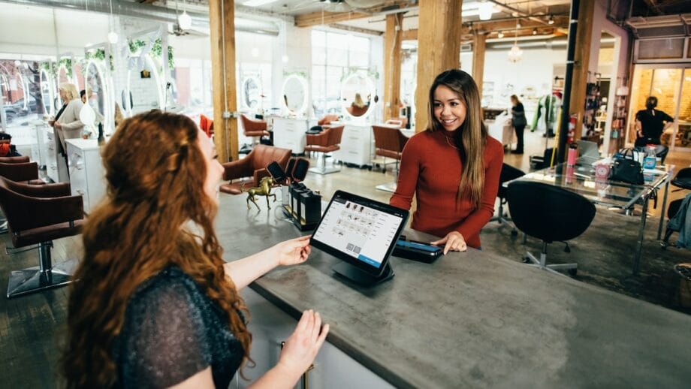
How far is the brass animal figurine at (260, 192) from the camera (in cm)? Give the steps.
Edge pixels: (268, 176), (268, 209)
Real size ~ 19.2 cm
Size in pixels = 209 - 176 = 33 px
Focal length ~ 440 px
Depth = focal length * real size / size in pixels = 440 * 19.2 / 33 = 256.0 cm
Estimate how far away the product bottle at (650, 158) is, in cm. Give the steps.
Edge pixels: (652, 145), (649, 169)
Real size ~ 25.7 cm
Size in pixels = sqrt((652 - 649)**2 + (169 - 145)**2) = 24 px
Depth = focal length * real size / size in pixels = 440 * 25.7 / 24 = 471.2 cm
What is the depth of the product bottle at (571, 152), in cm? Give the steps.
Edge pixels: (573, 142), (572, 166)
Real size ~ 25.6 cm
Size in pixels = sqrt((573 - 572)**2 + (166 - 142)**2) = 24 px
Depth = focal length * real size / size in pixels = 440 * 25.6 / 24 = 469.3 cm
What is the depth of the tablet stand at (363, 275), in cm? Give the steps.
Edge pixels: (333, 271), (394, 274)
Real size ~ 21.7 cm
Size in pixels = sqrt((394 - 333)**2 + (274 - 271)**2) = 61 px
Depth = focal length * real size / size in pixels = 440 * 21.7 / 61 = 156.5 cm
